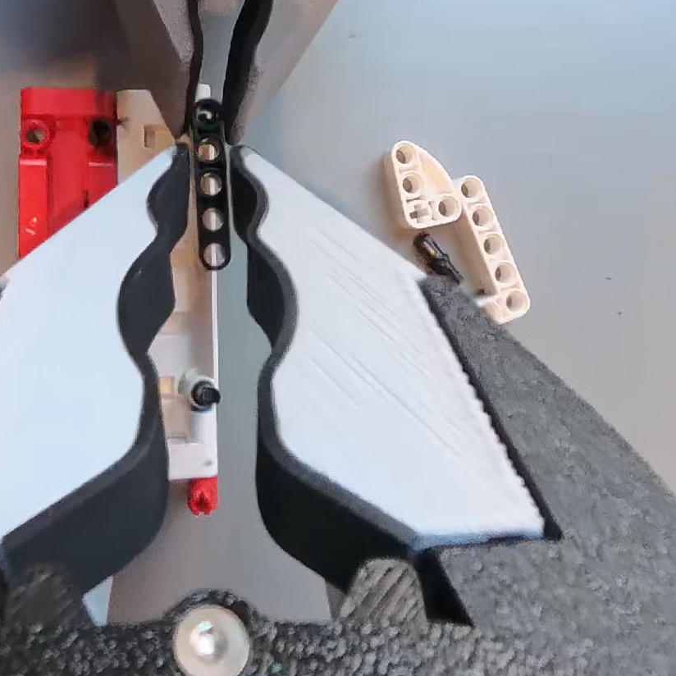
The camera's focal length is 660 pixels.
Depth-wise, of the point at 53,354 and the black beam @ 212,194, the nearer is the point at 53,354.
